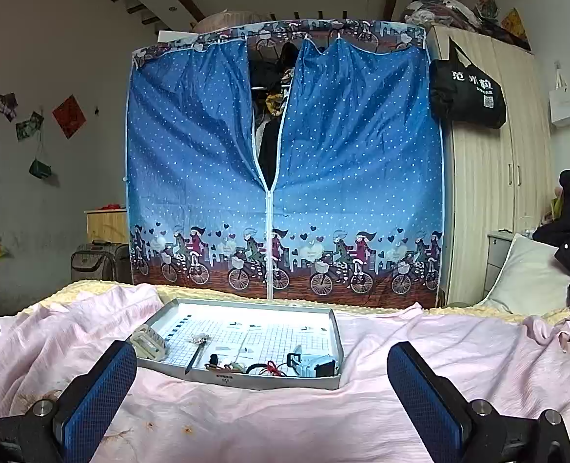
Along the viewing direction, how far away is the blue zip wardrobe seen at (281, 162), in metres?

1.28m.

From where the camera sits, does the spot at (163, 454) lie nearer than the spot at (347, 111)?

Yes.

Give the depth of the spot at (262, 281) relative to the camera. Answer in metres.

1.30m.

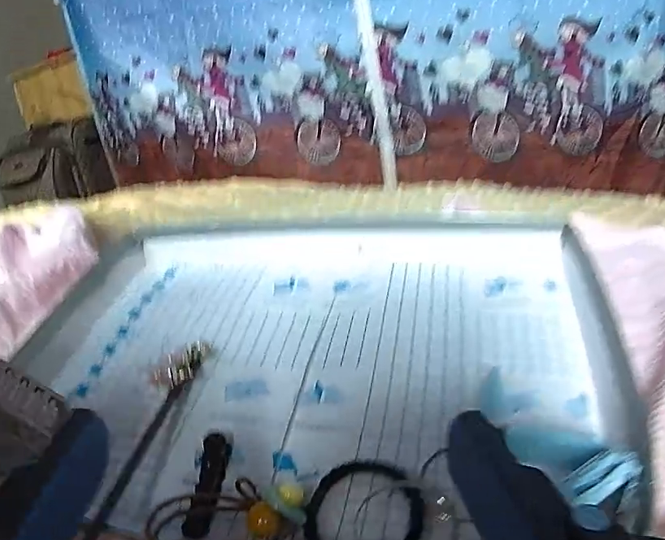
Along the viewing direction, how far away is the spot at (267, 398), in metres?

0.27m.

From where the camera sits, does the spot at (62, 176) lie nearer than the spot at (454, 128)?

No.

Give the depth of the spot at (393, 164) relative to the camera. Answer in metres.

1.02m.

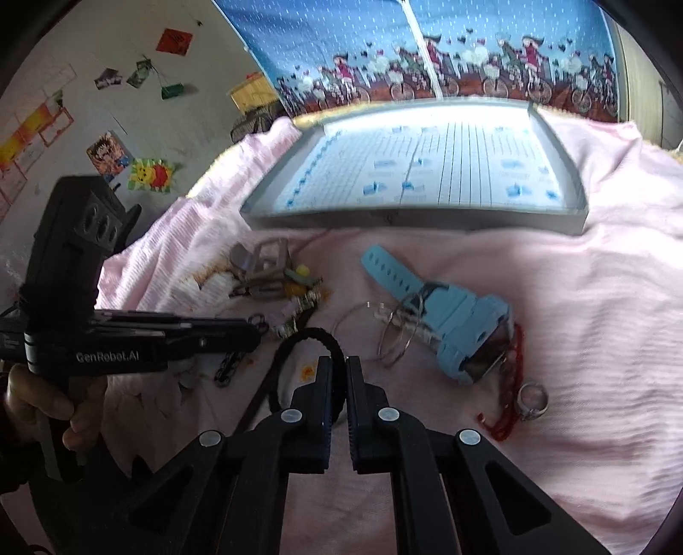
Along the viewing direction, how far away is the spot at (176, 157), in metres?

1.61m.

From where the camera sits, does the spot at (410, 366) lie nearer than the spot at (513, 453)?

No.

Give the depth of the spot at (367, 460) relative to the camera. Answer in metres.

0.06m.

